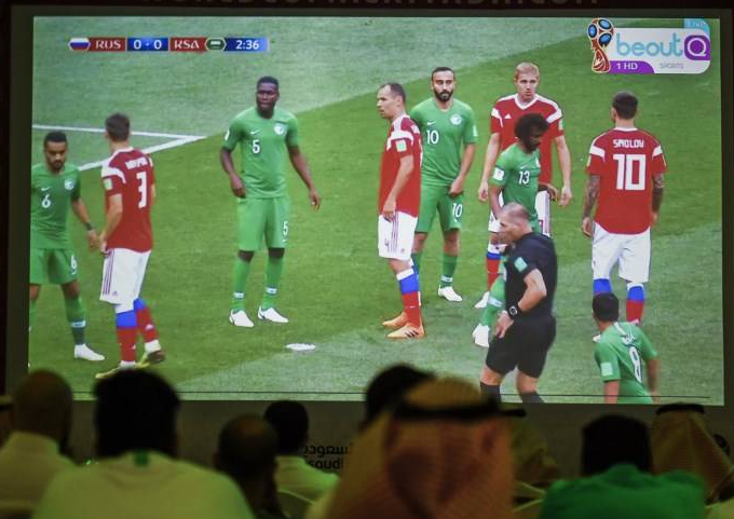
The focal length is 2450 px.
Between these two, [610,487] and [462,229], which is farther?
[462,229]

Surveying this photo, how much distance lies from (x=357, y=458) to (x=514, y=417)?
6.43m

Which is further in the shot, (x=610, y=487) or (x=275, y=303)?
(x=275, y=303)

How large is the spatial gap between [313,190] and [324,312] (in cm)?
76

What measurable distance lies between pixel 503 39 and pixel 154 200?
2352 mm

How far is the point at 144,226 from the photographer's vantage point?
1505 centimetres

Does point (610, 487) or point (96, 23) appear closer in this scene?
point (610, 487)

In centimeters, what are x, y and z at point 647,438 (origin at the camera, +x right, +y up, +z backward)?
(60, -39, -527)

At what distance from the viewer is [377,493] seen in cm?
230

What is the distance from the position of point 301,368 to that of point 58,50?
2.45 m

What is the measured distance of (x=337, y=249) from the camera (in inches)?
590

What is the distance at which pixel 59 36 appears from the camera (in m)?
15.0

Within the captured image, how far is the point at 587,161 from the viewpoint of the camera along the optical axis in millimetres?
15021

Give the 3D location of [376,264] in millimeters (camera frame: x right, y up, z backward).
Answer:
(56, -33, -14977)

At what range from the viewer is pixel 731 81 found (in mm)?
14827

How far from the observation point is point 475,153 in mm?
15104

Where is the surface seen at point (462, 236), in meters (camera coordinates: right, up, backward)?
(0.59, 0.14, -15.04)

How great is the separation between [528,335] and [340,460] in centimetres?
136

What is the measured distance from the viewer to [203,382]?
1479cm

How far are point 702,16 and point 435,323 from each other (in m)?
2.46

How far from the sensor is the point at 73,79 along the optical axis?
14972mm
